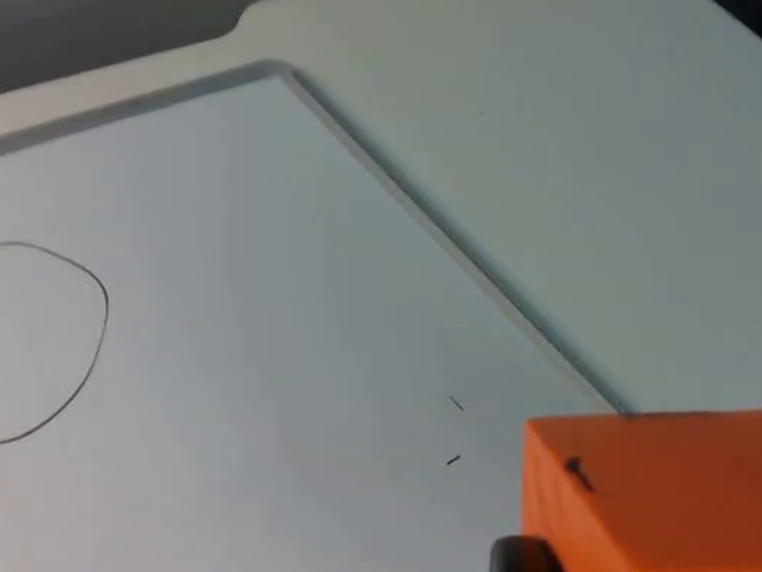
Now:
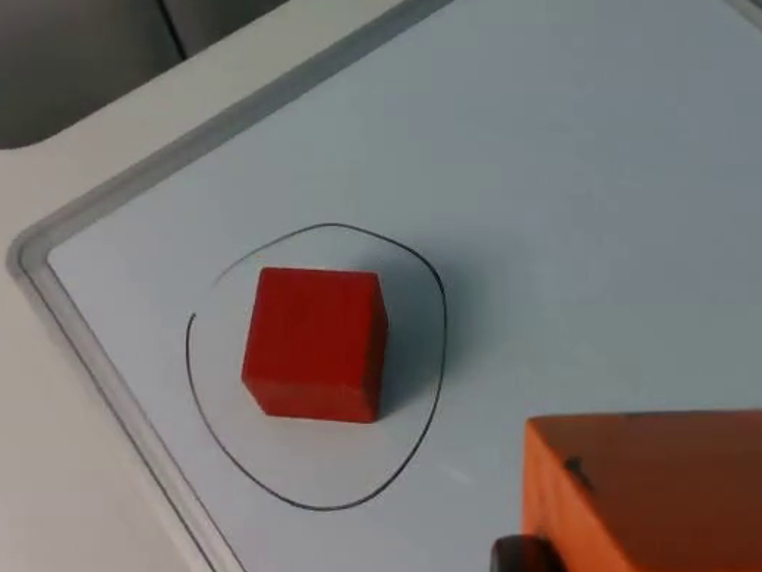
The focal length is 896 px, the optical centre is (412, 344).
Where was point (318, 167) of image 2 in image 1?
[17, 203]
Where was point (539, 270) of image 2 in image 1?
[186, 292]
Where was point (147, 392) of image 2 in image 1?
out of view
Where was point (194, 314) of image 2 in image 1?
out of view
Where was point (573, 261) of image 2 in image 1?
[213, 290]
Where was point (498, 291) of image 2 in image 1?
[152, 302]
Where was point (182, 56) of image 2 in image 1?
out of view
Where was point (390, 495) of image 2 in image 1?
[36, 433]
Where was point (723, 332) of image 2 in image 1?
[315, 345]
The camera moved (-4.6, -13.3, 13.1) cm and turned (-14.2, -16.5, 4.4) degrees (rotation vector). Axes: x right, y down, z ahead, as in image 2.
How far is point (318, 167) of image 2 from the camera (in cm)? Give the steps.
Same point in image 1: (17, 203)
Lens distortion: small
Without the rotation = (17, 203) rotated by (14.2, 16.5, -4.4) degrees = (265, 4)
Shift in y = 4 − 167 = -163 px
Pixels from centre = 4 − 344 = -340 px
Depth = (focal length × move down − pixels from centre × move ahead) ÷ shift = (896 × (-13.3) − (-340) × 13.1) ÷ (-163) = (-11916.8 − (-4454)) ÷ (-163) = -7462.8 ÷ (-163) = 45.8 cm
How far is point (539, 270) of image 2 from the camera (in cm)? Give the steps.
Same point in image 1: (186, 292)
Lens distortion: small
Without the rotation = (186, 292) rotated by (14.2, 16.5, -4.4) degrees = (434, 73)
Shift in y = 73 − 270 = -197 px
Pixels from centre = 73 − 344 = -271 px
Depth = (focal length × move down − pixels from centre × move ahead) ÷ shift = (896 × (-13.3) − (-271) × 13.1) ÷ (-197) = (-11916.8 − (-3550.1)) ÷ (-197) = -8366.7 ÷ (-197) = 42.5 cm
